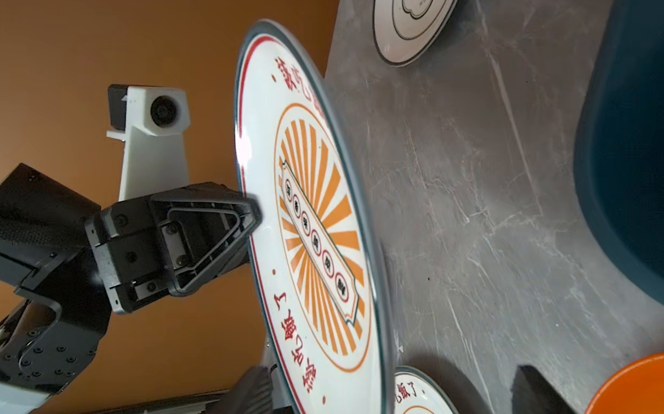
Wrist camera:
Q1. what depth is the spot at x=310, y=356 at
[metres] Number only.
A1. 0.196

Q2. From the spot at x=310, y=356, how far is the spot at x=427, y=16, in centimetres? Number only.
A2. 31.6

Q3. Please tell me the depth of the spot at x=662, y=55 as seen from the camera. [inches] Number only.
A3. 4.8

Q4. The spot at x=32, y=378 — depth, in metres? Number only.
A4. 0.341

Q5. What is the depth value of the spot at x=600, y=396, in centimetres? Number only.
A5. 16.7

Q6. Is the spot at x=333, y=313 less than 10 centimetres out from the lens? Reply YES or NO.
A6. NO.

